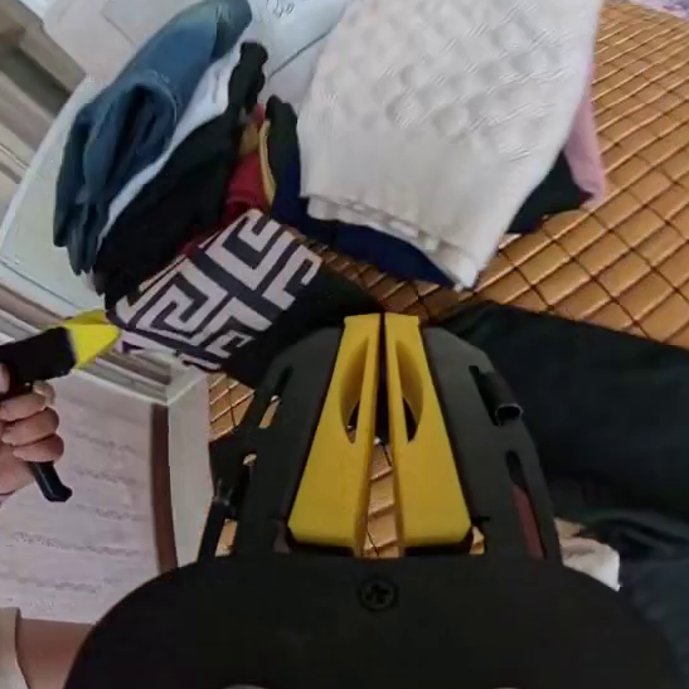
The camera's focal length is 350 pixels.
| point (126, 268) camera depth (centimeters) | 36.5 |
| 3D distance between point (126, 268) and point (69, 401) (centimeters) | 130.8 |
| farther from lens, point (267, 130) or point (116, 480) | point (116, 480) |
